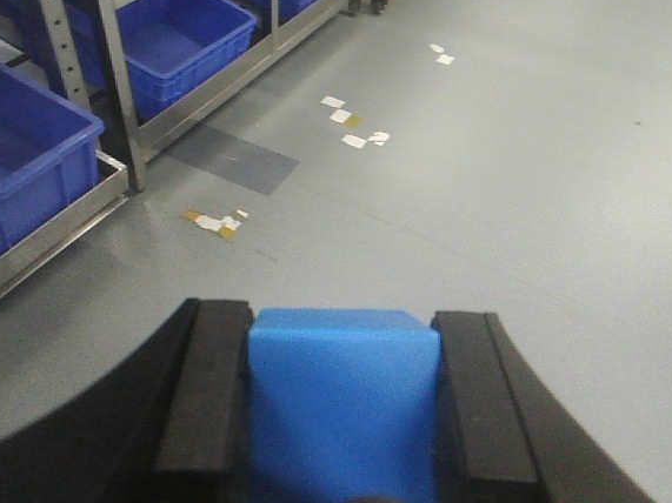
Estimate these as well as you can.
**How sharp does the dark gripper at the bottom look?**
Somewhat blurry and out of focus.

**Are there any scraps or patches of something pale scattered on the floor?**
Yes, several small pale patches are scattered across the floor.

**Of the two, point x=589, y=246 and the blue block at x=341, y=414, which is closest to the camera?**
That would be the blue block at x=341, y=414.

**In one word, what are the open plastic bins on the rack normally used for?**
Storage

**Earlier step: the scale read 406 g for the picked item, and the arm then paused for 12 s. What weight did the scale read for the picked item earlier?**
The scale read 406 g for the picked item.

